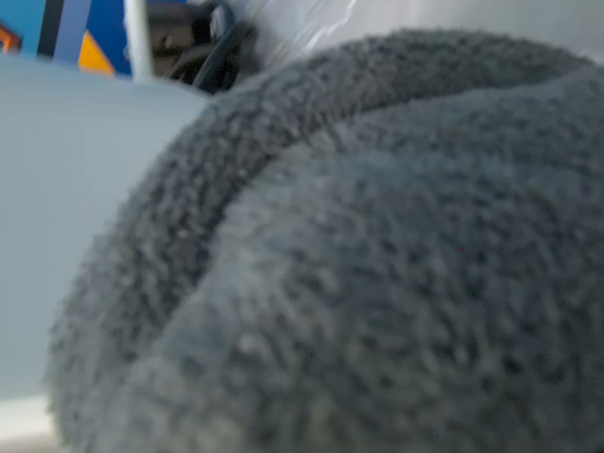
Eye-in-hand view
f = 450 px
Taking depth into account, what's the distance between point column 95, row 13 and point column 327, row 42? Roughly is fine.
Approx. 271 millimeters

Determine whether point column 308, row 66 is positioned farther from the camera than point column 545, row 27. True or false?
False

Please tell me the depth of point column 327, row 42 as seen from the camera. Roughly is fine.
Approx. 195 millimeters

Point column 194, row 19 and point column 95, row 13: which of them is farther from the lens?
Point column 95, row 13

Point column 170, row 15 and point column 283, row 42: which one is nearer to the camera?
Point column 283, row 42

how far is it point column 308, row 66 to point column 170, row 15
Roughly is fine.
Approx. 230 millimeters

Distance of point column 194, row 19 relative to point column 545, row 27? Roughly is fine.
Approx. 207 millimeters

